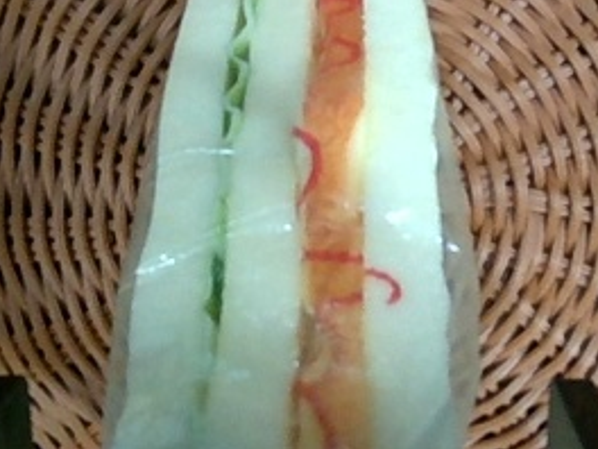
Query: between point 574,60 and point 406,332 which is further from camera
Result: Point 574,60
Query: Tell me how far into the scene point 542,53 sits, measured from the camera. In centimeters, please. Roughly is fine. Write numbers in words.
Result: Twenty centimetres
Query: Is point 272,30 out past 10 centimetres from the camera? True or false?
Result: True
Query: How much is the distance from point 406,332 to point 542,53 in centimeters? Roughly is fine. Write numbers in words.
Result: Nine centimetres
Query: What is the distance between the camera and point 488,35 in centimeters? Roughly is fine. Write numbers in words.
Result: Twenty centimetres
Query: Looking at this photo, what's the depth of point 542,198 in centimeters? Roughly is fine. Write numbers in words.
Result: Twenty centimetres
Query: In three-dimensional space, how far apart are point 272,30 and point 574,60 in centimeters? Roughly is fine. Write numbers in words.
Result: Eight centimetres
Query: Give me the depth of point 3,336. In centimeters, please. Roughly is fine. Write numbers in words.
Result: Twenty-two centimetres
